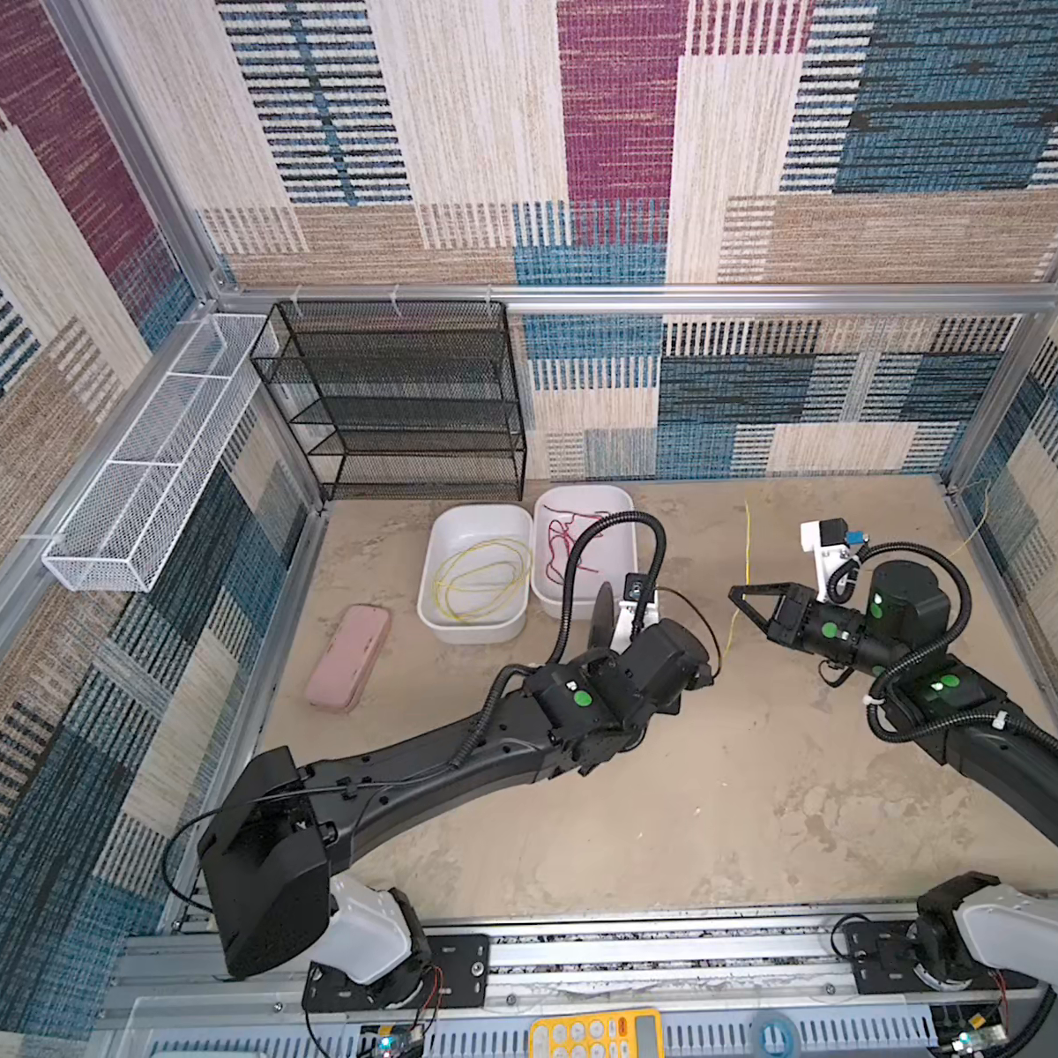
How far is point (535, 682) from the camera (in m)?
0.55
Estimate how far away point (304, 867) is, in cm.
39.7
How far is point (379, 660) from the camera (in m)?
1.00
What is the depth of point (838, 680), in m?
0.71
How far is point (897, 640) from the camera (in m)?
0.62
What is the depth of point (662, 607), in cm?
106.0
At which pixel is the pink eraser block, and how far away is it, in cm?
(340, 675), 95.5 cm
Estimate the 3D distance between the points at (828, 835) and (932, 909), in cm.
16.8
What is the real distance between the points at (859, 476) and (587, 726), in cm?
93.7
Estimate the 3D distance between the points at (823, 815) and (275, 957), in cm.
64.7
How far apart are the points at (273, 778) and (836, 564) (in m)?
0.56
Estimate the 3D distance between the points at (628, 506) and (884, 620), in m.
0.56
